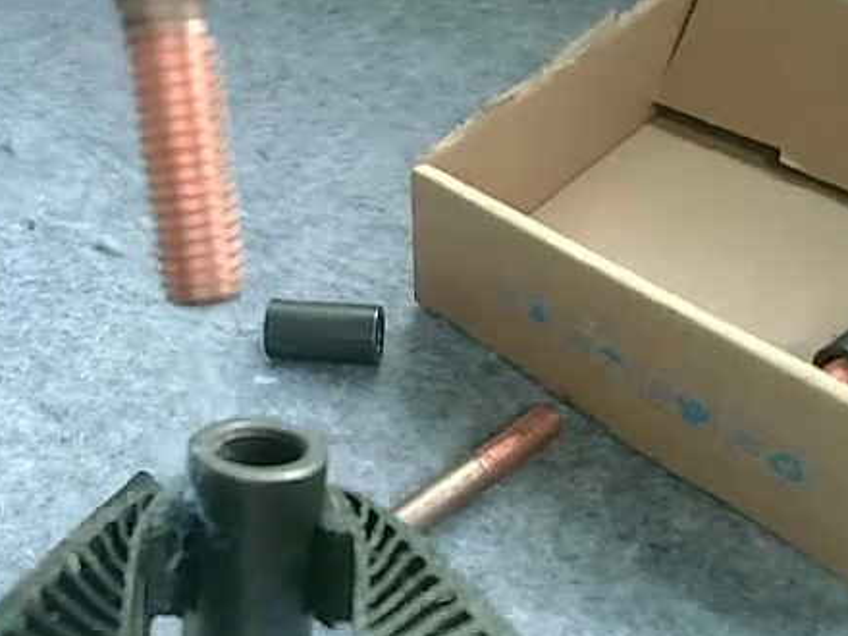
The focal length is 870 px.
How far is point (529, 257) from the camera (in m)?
0.220
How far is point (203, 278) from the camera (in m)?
0.089
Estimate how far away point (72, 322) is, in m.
0.288
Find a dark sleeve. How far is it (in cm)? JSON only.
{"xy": [249, 579], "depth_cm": 11.3}
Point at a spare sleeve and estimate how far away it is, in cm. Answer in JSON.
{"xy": [326, 332], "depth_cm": 25.4}
